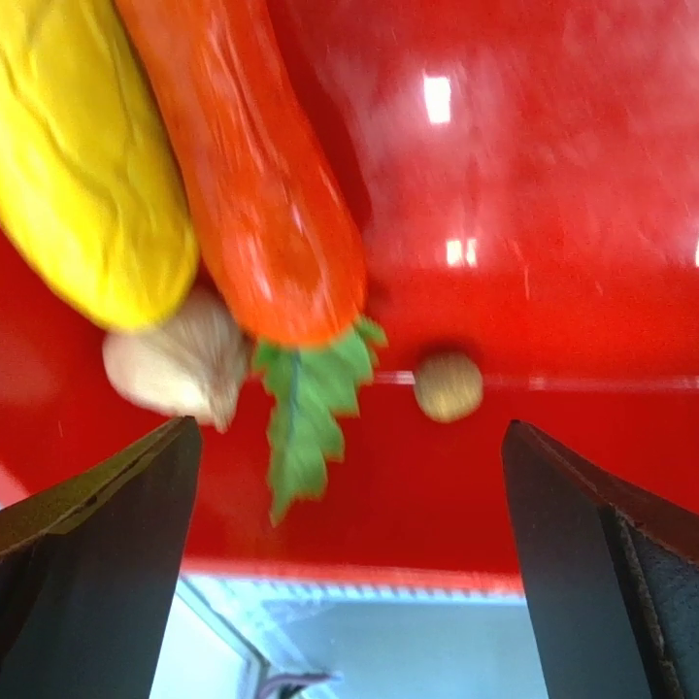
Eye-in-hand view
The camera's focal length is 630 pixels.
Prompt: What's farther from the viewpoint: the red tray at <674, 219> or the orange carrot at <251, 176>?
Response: the red tray

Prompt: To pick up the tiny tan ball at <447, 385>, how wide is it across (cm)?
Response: about 2.4 centimetres

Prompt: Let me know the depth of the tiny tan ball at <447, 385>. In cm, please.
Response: about 21.8 centimetres

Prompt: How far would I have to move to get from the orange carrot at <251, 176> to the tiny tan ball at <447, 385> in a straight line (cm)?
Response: about 10.5 centimetres

